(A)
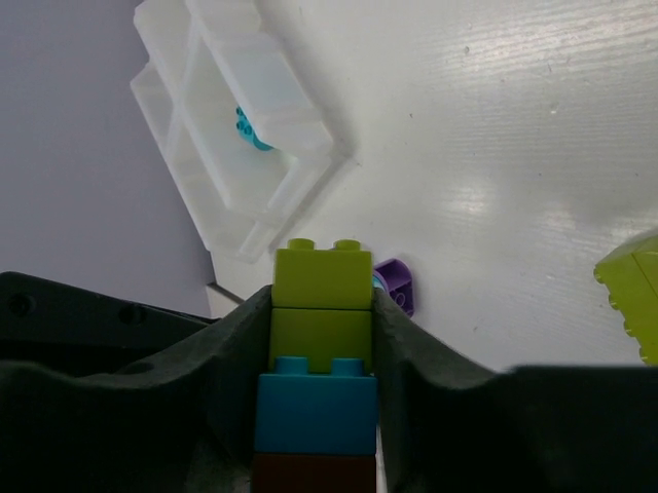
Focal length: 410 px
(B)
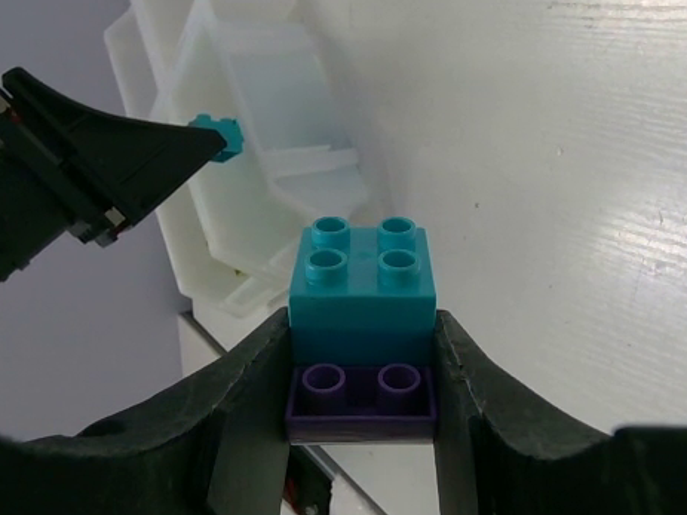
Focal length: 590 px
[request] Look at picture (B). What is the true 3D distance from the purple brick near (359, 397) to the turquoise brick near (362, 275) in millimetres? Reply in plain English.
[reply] As the crow flies, the purple brick near (359, 397) to the turquoise brick near (362, 275) is 26 mm.
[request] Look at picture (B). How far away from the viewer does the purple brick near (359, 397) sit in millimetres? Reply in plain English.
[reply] The distance between the lens and the purple brick near (359, 397) is 126 mm.
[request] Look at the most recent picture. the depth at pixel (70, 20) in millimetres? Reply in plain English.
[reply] The camera sees pixel (70, 20) at a depth of 664 mm.
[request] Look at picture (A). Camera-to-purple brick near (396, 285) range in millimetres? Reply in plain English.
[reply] The distance between the lens and the purple brick near (396, 285) is 356 mm.
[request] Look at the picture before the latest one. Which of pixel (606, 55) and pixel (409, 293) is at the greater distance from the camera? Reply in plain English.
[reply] Measured from the camera, the farther of pixel (606, 55) and pixel (409, 293) is pixel (409, 293).
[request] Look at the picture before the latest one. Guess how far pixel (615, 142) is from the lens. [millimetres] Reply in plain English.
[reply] Pixel (615, 142) has a depth from the camera of 217 mm.
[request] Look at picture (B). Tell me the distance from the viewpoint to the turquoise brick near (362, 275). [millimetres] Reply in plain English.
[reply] The estimated depth of the turquoise brick near (362, 275) from the camera is 130 mm.
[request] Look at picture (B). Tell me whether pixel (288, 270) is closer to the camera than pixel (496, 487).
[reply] No
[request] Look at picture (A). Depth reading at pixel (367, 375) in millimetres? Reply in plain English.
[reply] Pixel (367, 375) is at a depth of 116 mm.
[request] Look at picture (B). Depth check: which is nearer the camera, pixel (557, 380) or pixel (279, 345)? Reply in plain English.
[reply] From the camera's viewpoint, the closer of pixel (557, 380) and pixel (279, 345) is pixel (279, 345).
